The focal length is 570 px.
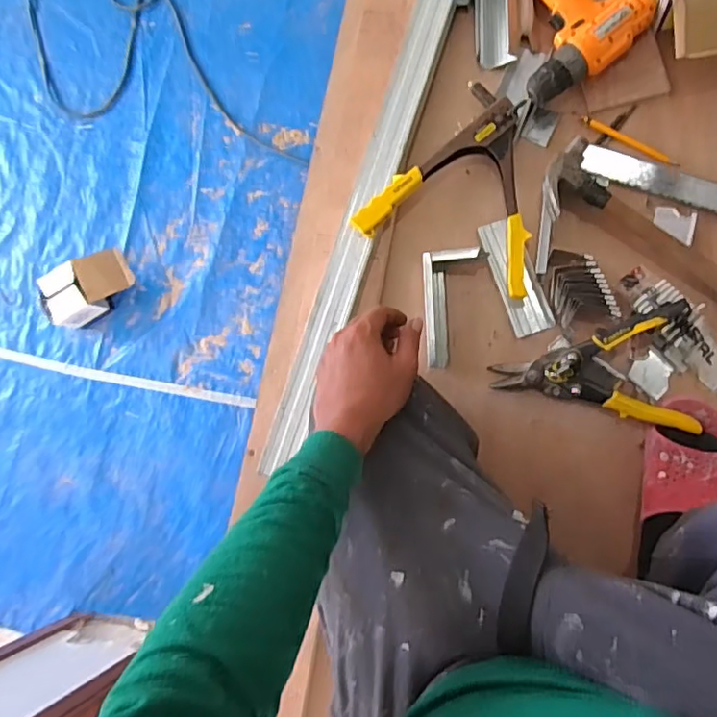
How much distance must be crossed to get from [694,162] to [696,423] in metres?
0.330

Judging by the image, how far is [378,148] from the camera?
723mm

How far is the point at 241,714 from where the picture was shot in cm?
36.8

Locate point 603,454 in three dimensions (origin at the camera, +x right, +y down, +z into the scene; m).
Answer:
(0.294, 0.112, 0.656)

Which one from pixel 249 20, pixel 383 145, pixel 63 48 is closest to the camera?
pixel 383 145

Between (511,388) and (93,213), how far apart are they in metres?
1.496

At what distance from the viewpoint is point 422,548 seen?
491mm

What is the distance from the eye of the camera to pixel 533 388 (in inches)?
26.54

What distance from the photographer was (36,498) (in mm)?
1735

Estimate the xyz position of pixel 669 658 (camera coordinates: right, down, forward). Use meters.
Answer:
(0.177, 0.167, 0.316)

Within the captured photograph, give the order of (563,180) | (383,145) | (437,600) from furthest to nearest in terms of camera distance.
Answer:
(383,145) > (563,180) > (437,600)

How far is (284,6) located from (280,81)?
0.786 feet

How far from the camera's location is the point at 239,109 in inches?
64.38

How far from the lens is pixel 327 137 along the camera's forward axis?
77.7 cm

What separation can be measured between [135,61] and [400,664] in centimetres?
181.1

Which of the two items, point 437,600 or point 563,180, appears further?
point 563,180

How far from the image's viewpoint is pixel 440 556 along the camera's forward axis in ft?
1.529

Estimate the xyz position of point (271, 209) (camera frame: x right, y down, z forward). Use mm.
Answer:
(-221, -419, 1600)

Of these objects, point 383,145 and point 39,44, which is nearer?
point 383,145

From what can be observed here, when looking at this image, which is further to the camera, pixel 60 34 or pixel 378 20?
pixel 60 34

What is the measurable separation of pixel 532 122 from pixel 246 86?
117.8 cm

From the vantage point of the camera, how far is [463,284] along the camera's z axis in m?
0.712

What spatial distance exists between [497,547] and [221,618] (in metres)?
0.187
